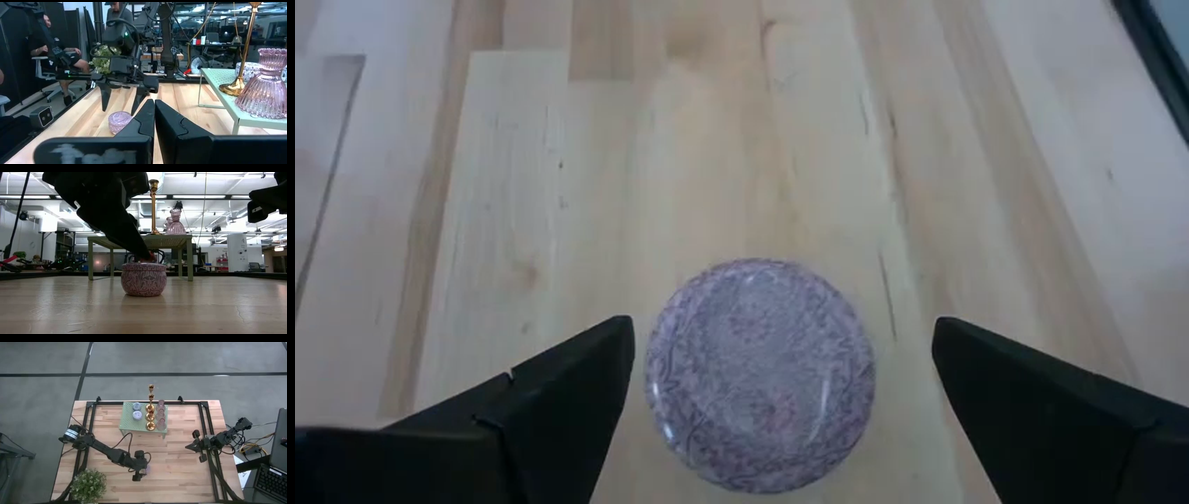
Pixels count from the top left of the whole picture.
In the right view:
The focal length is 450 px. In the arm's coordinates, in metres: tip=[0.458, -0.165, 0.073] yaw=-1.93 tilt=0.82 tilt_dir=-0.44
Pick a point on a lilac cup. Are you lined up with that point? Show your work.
Lilac cup: at (761, 372)
Where the gripper would land, going straight down: (781, 346)
Offset right in the image ≈ -0.006 m
Offset up in the image ≈ -0.007 m
Image right, in the arm's axes = (cos(yaw), sin(yaw)) = (cos(-1.93), sin(-1.93)) = (-0.352, -0.936)
Image up, in the arm's axes = (-sin(yaw), cos(yaw)) = (0.936, -0.352)
Move = offset right × image right + offset up × image up = -0.006 × (-0.352, -0.936) + (-0.007) × (0.936, -0.352) = (-0.004, 0.008) m
Target = tip + move = (0.458, -0.165) + (-0.004, 0.008) = (0.454, -0.157) m
Distance to move = √((-0.004)² + 0.008²) = 0.009 m
Lined up (within 0.02 m)? 0.009 < 0.02, so yes
